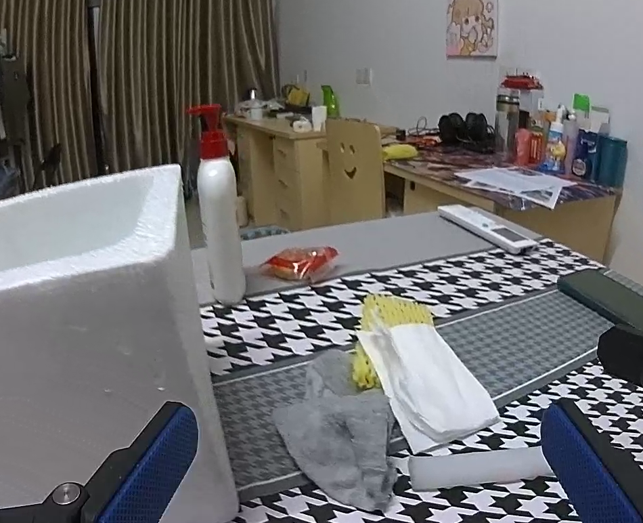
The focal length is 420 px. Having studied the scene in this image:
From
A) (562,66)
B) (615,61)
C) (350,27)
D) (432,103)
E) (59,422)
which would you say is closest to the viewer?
(59,422)

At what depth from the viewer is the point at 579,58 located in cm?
101.2

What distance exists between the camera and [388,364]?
11.04 inches

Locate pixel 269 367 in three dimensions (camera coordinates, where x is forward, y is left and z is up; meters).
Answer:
(0.329, 0.043, -0.085)

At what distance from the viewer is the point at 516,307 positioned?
398 millimetres

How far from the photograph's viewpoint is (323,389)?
28.5 centimetres

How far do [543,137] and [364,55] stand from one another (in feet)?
4.661

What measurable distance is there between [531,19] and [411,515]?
1512 mm

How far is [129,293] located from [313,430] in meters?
0.142

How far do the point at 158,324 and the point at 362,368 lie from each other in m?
0.177

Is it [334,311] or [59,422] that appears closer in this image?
[59,422]

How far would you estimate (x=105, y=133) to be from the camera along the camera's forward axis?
323.1cm

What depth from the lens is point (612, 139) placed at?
94.2 cm

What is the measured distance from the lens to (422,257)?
1.709ft

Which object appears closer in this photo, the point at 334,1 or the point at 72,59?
the point at 334,1

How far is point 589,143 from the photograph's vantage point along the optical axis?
3.289ft

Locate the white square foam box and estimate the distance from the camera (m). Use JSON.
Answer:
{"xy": [48, 338], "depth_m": 0.124}

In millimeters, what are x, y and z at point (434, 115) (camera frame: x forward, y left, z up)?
(1750, -496, 663)
